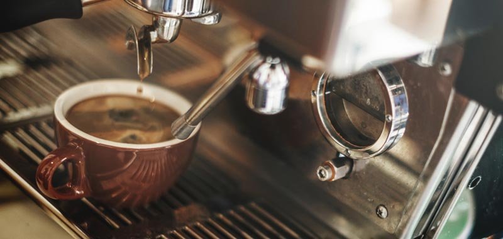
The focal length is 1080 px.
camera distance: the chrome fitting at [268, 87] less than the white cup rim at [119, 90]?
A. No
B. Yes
B. Yes
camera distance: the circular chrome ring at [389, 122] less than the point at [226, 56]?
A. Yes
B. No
A. Yes
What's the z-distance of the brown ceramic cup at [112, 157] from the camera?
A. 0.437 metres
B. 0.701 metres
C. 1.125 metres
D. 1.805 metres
B. 0.701 metres
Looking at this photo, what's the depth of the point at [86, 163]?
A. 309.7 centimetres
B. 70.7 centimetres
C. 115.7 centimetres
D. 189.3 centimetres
B. 70.7 centimetres
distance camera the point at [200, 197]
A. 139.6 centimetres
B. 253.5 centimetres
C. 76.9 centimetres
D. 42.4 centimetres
C. 76.9 centimetres
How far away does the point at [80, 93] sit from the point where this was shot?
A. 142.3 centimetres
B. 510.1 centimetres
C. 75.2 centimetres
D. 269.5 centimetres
C. 75.2 centimetres
